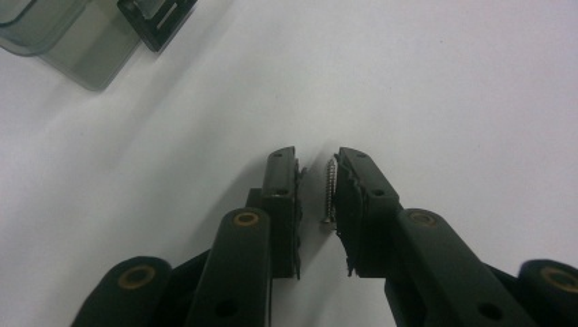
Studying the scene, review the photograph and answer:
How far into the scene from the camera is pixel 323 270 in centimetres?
10.8

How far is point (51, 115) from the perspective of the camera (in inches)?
4.18

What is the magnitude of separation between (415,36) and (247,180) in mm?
94

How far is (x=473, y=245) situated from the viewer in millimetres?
115

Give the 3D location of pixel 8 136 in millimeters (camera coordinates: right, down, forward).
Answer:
(-99, -10, 104)

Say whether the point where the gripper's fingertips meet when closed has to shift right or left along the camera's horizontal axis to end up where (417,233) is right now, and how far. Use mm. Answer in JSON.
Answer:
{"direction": "right", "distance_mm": 19}

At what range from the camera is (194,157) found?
0.11 meters

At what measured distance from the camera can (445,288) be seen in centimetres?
5.1

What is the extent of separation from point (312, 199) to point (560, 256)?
0.341 feet

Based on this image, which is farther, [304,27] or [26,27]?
[304,27]

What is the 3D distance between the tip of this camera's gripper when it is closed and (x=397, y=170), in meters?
0.03

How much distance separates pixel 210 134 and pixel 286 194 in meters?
0.05

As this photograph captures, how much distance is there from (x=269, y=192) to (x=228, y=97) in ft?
0.18

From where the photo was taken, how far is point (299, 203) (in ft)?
0.28

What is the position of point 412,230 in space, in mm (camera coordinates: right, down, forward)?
(28, 15, 66)

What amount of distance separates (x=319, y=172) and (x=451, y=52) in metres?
0.08

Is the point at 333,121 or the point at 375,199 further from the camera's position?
the point at 333,121

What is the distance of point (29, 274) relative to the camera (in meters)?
0.10

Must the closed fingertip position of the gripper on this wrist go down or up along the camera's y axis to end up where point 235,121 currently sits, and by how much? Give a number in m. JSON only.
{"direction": "up", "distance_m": 0.023}

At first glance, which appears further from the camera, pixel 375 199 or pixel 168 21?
pixel 168 21

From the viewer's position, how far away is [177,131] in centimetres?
11.0

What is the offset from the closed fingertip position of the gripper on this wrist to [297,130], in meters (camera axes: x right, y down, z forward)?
(-0.006, -0.020, 0.001)

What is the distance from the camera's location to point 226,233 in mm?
64

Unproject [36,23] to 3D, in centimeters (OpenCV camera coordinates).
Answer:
(-6.2, -3.4, 7.2)

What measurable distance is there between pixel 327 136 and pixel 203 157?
48mm
